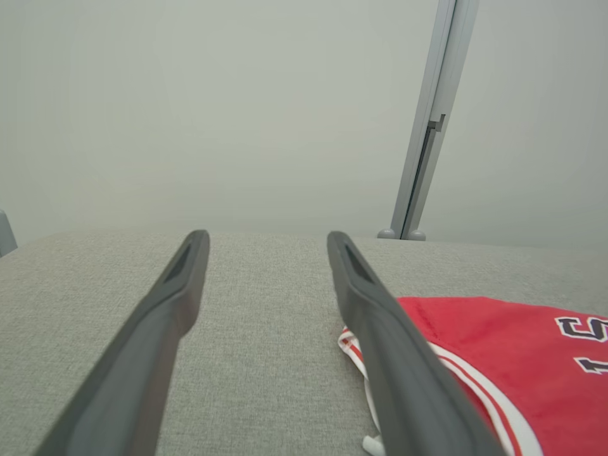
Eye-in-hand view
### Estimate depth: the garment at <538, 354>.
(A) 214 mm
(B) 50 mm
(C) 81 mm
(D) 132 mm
(A)

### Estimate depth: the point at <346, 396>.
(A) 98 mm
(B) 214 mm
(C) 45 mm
(B)

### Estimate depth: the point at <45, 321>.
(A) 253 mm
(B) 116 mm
(A)

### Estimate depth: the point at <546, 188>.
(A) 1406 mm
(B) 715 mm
(B)

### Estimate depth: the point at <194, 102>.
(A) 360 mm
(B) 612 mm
(B)

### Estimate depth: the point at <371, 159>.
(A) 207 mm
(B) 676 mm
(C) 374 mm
(B)

